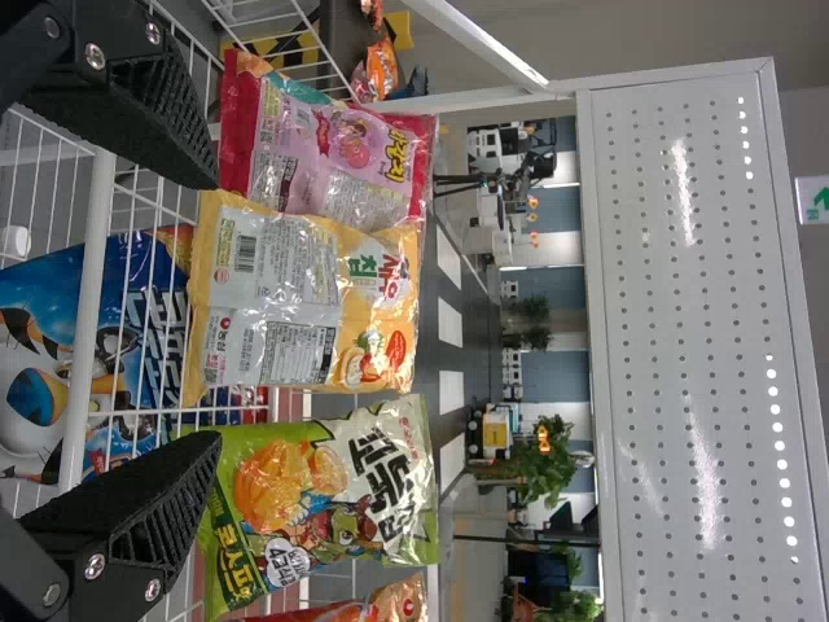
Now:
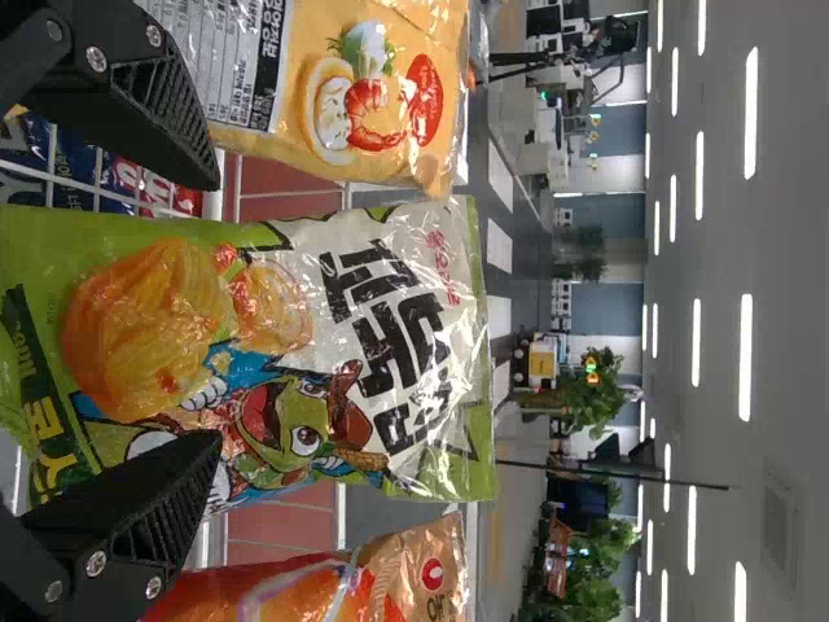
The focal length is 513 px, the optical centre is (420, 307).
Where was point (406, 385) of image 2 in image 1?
[392, 505]
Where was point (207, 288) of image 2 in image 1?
[297, 463]
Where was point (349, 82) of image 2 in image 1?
[361, 356]
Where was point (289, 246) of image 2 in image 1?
[333, 438]
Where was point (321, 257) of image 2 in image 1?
[349, 442]
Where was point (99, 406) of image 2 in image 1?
[252, 526]
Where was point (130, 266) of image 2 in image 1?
[261, 455]
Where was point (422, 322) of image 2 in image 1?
[399, 470]
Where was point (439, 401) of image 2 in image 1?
[409, 511]
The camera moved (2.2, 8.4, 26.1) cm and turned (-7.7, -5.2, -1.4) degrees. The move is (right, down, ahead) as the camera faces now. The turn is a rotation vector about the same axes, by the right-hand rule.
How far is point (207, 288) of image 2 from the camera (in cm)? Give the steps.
In image 1: (297, 463)
Lens distortion: small
Corrected for the turn = (297, 463) rotated by (7.7, 5.2, 1.4) degrees = (346, 386)
Shift in x = 346 - 207 = 139 px
Pixels from centre = 346 - 420 = -74 px
Depth = (focal length * move right - pixels from centre * move ahead) / shift = (513 * 2.2 - (-74) * 26.1) / 139 = (1128.6 - (-1931.4)) / 139 = 3060 / 139 = 22.0 cm
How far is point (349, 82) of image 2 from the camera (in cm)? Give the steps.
In image 1: (361, 356)
Lens distortion: small
Corrected for the turn = (361, 356) rotated by (7.7, 5.2, 1.4) degrees = (408, 286)
Shift in y = 286 - 82 = 204 px
Pixels from centre = 286 - 307 = -21 px
Depth = (focal length * move down - pixels from centre * move ahead) / shift = (513 * 8.4 - (-21) * 26.1) / 204 = (4309.2 - (-548.1)) / 204 = 4857.3 / 204 = 23.8 cm
